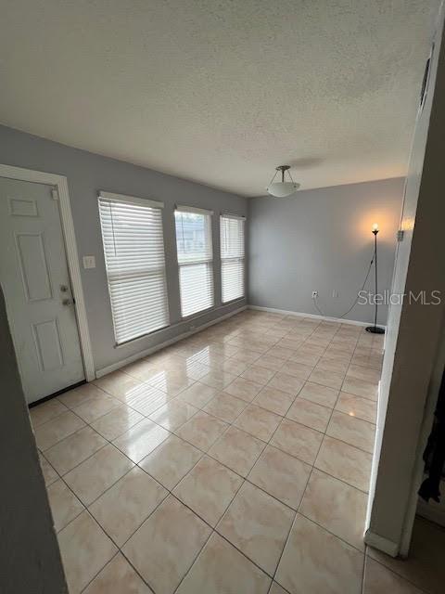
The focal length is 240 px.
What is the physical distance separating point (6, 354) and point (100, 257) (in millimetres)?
2466

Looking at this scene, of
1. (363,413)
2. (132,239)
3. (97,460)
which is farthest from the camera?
(132,239)

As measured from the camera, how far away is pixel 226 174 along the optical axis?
333 centimetres

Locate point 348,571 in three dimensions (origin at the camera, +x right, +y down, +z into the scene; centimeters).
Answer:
(58, 127, 112)

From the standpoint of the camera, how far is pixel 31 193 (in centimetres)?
210

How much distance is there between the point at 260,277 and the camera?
5.22 meters

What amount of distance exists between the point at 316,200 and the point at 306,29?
3.44 metres

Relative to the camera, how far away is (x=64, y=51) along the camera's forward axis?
121 cm

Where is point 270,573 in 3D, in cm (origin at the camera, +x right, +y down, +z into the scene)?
(22, 128, 112)

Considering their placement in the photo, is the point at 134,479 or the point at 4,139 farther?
the point at 4,139

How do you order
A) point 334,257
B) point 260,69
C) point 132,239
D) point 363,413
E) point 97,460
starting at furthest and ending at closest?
point 334,257, point 132,239, point 363,413, point 97,460, point 260,69

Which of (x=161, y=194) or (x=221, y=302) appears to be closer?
(x=161, y=194)

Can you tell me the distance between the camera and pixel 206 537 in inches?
49.1

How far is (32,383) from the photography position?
7.38ft

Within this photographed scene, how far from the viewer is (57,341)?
2.38 meters

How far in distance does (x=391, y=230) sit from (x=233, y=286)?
2.82 metres

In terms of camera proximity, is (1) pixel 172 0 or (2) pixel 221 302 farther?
(2) pixel 221 302

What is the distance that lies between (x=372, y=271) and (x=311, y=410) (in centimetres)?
289

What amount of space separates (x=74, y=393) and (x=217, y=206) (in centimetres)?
341

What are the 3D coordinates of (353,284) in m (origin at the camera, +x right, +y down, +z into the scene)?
(2.28, -0.22, 4.20)

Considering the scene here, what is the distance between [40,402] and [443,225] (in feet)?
10.5

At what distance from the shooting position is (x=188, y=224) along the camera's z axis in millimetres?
3699

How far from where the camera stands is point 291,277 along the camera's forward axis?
15.8 ft
